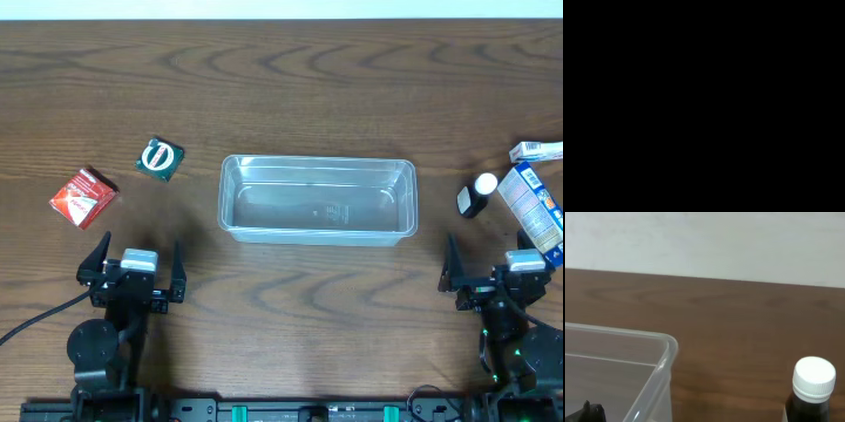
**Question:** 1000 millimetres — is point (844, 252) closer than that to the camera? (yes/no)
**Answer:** Yes.

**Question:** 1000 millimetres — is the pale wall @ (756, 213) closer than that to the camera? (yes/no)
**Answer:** Yes.

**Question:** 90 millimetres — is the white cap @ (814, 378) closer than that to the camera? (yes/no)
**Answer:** No.

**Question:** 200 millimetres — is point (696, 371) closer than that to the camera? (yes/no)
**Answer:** No.

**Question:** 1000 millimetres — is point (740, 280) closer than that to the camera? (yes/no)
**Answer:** Yes.

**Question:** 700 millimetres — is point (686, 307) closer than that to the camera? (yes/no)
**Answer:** Yes.

